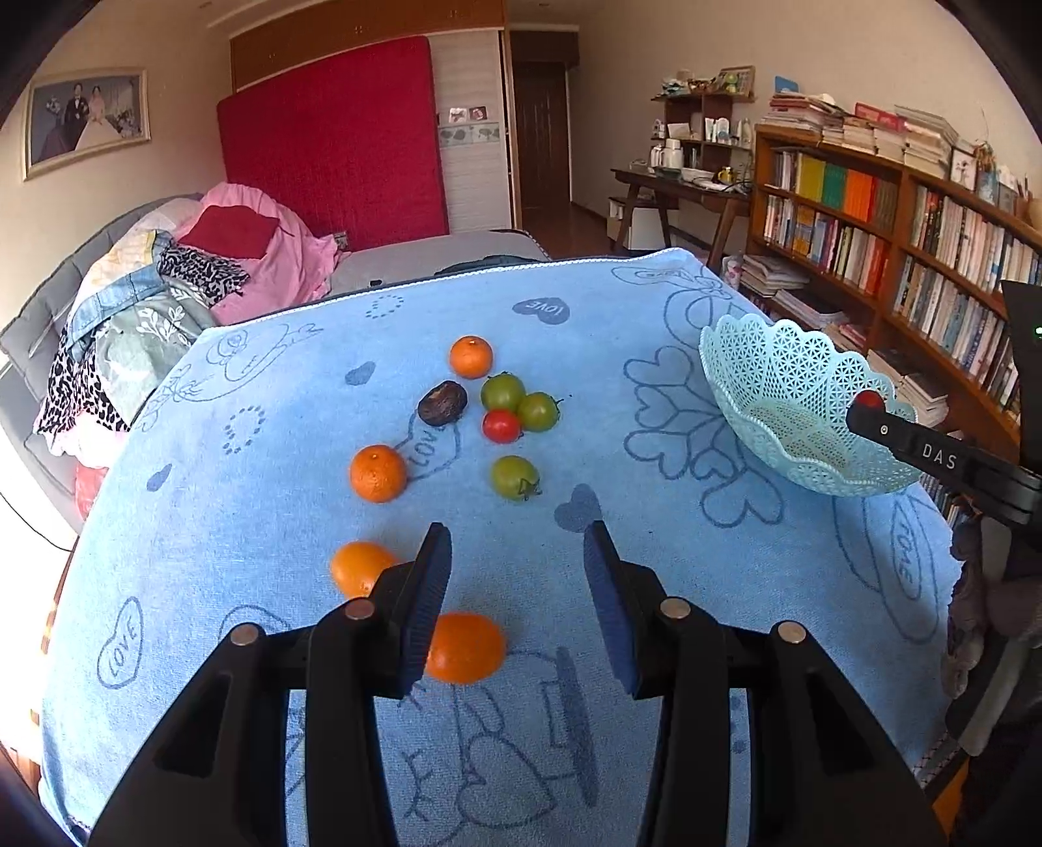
- With two side-by-side cameras at this spot, which would have the smaller pixel offset between views: the smooth round orange citrus fruit seen at (468,645) or the small red tomato seen at (501,425)? Return JSON.
- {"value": "the small red tomato"}
- If I tell someone to run a cable straight from the camera to one object, which needs less cable, the dark wrinkled brown fruit seen at (443,404) or the smooth round orange citrus fruit seen at (468,645)? Return JSON.
- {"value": "the smooth round orange citrus fruit"}
